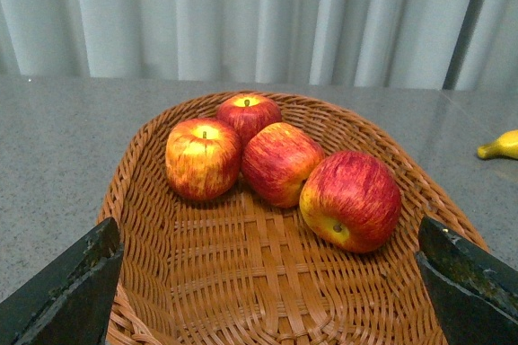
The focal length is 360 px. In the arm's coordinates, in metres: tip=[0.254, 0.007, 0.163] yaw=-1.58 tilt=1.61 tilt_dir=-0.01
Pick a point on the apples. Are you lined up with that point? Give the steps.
Apples: at (276, 161)
Going straight down, the gripper lands: below the image
Gap right in the image ≈ 0.029 m
Gap up in the image ≈ 0.170 m
Image right, in the arm's axes = (cos(yaw), sin(yaw)) = (cos(-1.58), sin(-1.58)) = (-0.009, -1.000)
Image up, in the arm's axes = (-sin(yaw), cos(yaw)) = (1.000, -0.009)
Move = gap right · image right + gap up · image up = 0.029 · (-0.009, -1.000) + 0.170 · (1.000, -0.009) = (0.170, -0.031) m
Target = tip + move = (0.254, 0.007) + (0.170, -0.031) = (0.424, -0.024) m
Distance to move = √(0.170² + (-0.031)²) = 0.173 m
Lined up (within 0.02 m)? 0.173 ≥ 0.02, so no
